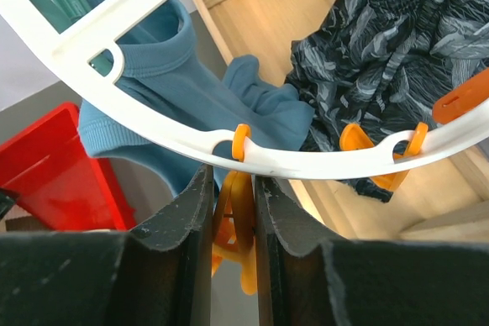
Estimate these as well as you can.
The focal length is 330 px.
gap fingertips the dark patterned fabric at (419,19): 0.207 m.
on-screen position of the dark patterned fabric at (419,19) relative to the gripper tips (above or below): Above.
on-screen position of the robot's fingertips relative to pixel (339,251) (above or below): Above.
